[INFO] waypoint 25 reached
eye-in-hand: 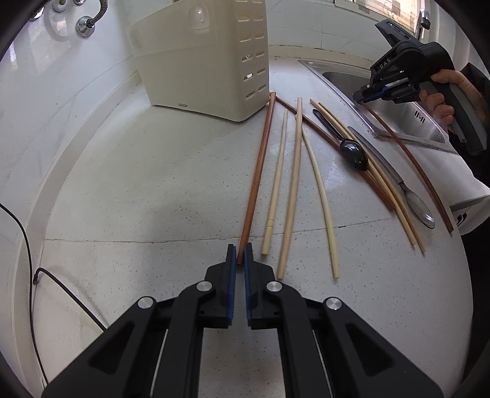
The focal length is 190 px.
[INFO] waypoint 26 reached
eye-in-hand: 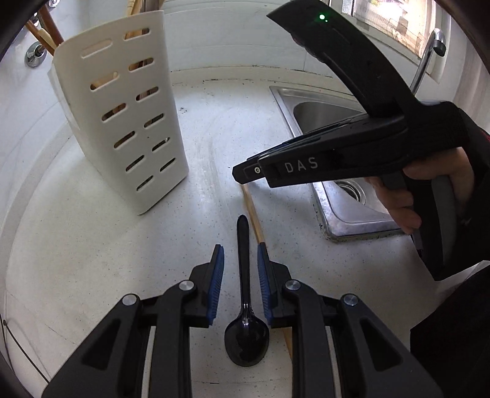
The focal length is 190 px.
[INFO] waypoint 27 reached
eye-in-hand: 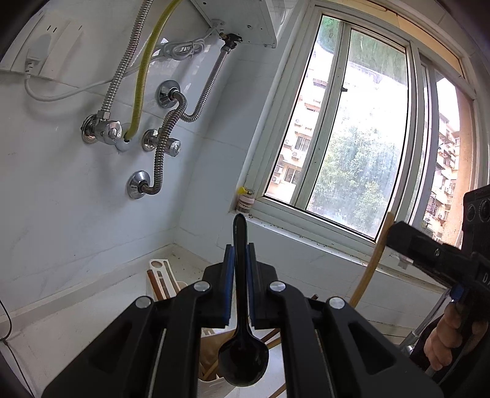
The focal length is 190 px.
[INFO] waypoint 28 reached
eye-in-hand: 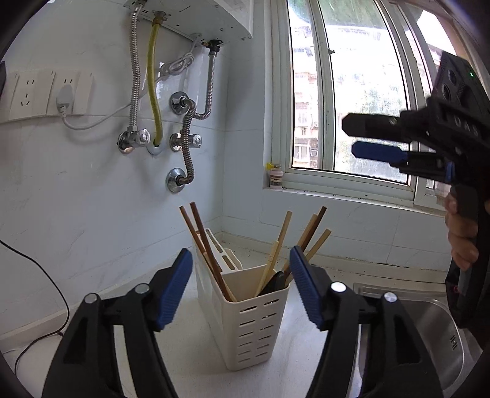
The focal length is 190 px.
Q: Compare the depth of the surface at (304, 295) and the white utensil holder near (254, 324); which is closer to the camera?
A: The surface at (304, 295)
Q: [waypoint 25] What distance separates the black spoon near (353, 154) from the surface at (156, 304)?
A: ~196 mm
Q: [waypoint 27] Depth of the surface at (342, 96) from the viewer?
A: ~521 mm
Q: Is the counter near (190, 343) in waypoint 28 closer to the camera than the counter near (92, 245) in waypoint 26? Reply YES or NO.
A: NO
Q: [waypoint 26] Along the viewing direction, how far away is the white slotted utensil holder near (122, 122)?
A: ~100 mm
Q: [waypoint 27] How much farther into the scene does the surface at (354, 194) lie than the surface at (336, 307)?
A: ~489 mm
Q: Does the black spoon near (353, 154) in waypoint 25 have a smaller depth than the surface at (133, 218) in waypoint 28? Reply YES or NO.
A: YES
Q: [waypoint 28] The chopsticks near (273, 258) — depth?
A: ~218 mm
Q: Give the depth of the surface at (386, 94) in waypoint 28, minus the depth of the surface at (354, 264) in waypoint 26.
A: 273 mm
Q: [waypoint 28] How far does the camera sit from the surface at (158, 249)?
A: ~444 mm
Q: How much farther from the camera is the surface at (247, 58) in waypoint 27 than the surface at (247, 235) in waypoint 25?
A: 341 mm
